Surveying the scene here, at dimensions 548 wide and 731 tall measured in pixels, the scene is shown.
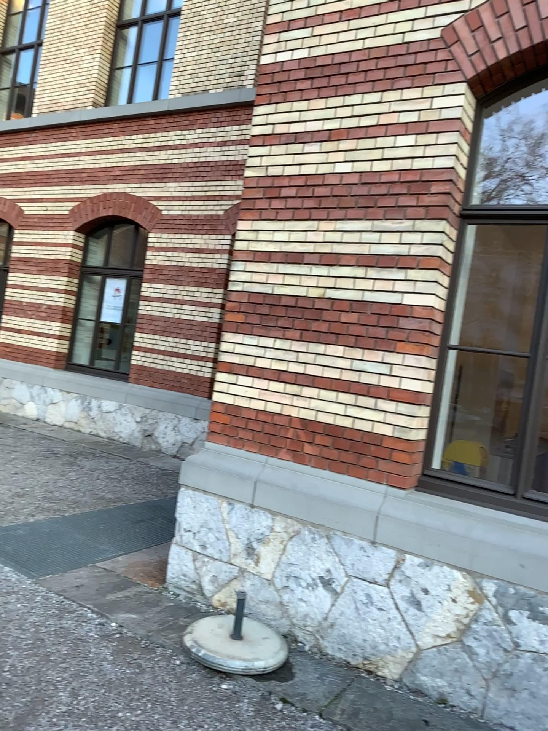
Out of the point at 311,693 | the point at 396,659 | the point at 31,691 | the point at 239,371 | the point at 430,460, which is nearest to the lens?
the point at 31,691

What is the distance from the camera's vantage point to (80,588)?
3.89 m

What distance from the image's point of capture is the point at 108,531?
4992 millimetres

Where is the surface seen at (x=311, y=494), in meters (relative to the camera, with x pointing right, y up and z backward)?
(0.23, -0.82, -3.63)

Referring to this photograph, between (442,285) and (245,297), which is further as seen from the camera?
(245,297)

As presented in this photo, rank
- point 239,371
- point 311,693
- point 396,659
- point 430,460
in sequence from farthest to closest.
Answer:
point 239,371
point 430,460
point 396,659
point 311,693

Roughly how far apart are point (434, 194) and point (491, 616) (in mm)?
2311

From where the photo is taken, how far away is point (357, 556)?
3441 mm

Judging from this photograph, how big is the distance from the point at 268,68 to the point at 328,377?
7.20 ft

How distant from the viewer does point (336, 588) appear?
3.49m

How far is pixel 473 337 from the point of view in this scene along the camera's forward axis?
4066mm

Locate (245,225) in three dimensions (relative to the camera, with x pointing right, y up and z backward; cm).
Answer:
(-19, 91, -419)

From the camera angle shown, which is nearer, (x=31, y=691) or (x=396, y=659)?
(x=31, y=691)

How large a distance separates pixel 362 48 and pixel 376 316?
171 centimetres

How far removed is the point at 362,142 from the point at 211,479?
2.35 metres

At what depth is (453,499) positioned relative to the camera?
3.41 m

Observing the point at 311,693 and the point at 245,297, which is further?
the point at 245,297

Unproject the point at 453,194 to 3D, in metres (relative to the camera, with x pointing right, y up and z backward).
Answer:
(1.05, 0.95, -3.52)

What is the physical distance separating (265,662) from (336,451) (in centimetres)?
122

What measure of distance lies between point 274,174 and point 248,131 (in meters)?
0.42

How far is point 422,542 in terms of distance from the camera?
10.7ft

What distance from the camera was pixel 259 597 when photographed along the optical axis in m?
3.77

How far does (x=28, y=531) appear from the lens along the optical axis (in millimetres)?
4766
